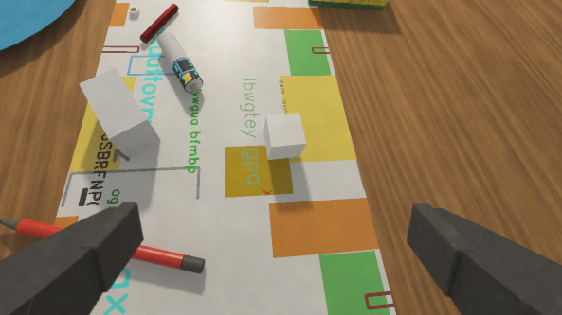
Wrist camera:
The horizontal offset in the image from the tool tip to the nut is 0.149 metres to the left.
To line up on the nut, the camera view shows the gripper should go up.
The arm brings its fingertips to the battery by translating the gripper 0.085 metres to the left, 0.054 metres up and 0.155 metres forward.
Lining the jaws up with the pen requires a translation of 0.086 metres to the left and 0.065 metres down.
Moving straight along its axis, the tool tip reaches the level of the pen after 0.051 metres.
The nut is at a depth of 0.275 metres.
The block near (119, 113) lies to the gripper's left.
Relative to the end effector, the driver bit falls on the left.
